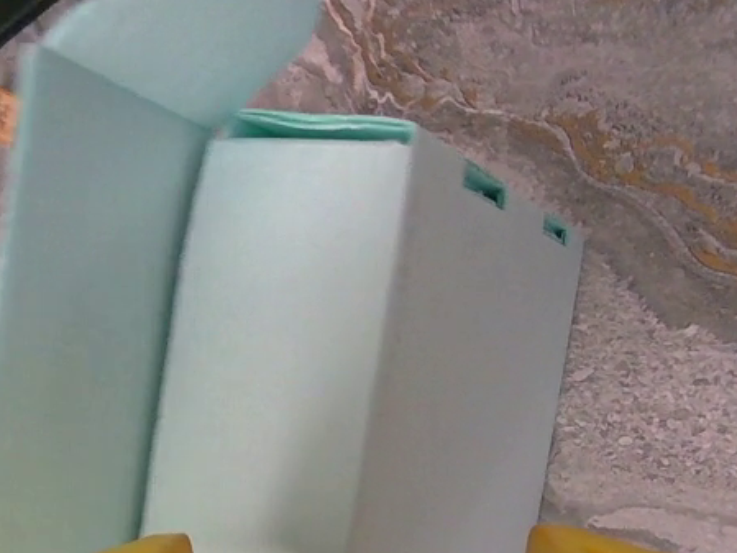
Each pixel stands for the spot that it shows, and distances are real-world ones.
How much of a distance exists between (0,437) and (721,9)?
188 millimetres

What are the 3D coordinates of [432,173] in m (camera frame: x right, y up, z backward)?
(0.010, 0.016, -0.103)

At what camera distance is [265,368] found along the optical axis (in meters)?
0.102

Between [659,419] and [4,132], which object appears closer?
[659,419]

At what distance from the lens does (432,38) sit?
220 millimetres

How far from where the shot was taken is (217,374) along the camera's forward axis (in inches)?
4.14

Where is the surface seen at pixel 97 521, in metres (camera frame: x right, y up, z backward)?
(-0.045, -0.041, -0.102)

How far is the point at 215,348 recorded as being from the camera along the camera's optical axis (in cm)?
10.6

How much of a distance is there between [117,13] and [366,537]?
0.279 ft

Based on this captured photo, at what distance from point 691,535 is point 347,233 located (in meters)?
0.124

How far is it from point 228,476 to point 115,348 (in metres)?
0.028

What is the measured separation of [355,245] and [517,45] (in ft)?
0.431

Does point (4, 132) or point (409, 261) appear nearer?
point (409, 261)

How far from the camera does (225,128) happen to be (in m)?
0.115

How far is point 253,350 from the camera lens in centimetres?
10.3

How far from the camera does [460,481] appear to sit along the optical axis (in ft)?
0.416

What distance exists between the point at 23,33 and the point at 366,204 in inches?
14.99

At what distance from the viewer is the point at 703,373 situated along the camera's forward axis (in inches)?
6.30

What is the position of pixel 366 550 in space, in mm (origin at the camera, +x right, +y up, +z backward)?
(0, -43, -99)

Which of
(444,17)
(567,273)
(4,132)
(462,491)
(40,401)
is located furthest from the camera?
(4,132)

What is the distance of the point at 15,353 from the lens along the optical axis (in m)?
0.089

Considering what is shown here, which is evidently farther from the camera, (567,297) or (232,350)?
(567,297)

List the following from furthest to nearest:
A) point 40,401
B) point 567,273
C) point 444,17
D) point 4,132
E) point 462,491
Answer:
point 4,132 > point 444,17 > point 567,273 > point 462,491 > point 40,401
